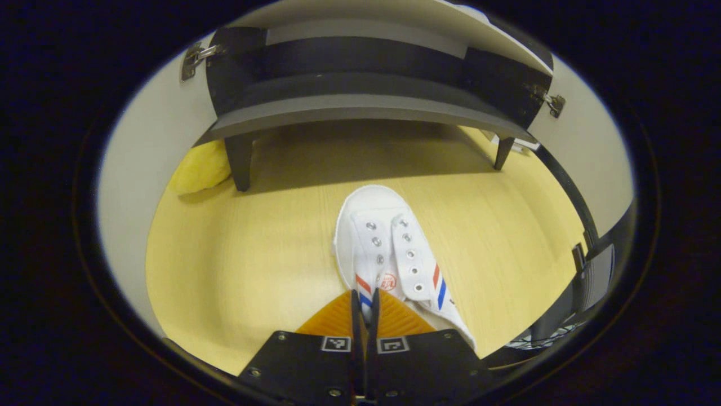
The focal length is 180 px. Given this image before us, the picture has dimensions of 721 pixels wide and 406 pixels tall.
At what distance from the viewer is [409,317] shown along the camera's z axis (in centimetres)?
7.7

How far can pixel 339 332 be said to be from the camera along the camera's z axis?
0.213 ft

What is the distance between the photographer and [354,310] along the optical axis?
86 millimetres

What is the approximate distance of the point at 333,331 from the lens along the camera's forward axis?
6.6 cm

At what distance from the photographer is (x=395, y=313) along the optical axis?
8.3 centimetres

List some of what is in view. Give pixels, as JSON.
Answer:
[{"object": "white shoe", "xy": [388, 248]}, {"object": "pale wooden floor", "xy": [236, 254]}, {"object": "shoe cabinet", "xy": [360, 107]}]
